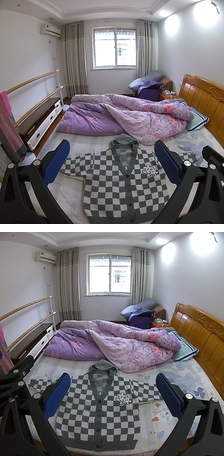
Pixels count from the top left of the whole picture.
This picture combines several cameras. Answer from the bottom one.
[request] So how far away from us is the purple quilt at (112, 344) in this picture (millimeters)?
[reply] 1076
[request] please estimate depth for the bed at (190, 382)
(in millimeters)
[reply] 779
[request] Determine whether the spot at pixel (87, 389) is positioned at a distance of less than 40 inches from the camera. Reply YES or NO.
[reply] YES.
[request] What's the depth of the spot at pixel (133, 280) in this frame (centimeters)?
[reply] 265.9
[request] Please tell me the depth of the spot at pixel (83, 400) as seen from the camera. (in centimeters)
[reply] 65.4
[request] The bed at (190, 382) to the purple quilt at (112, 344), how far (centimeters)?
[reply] 88.7
